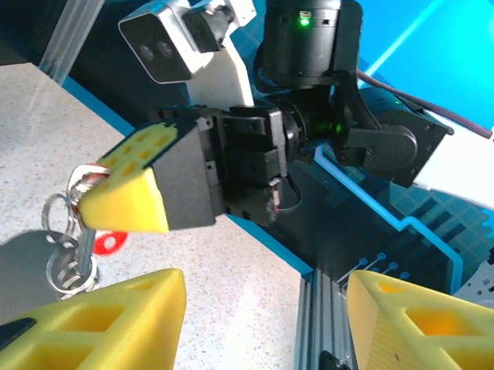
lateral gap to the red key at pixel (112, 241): Left: 3 in.
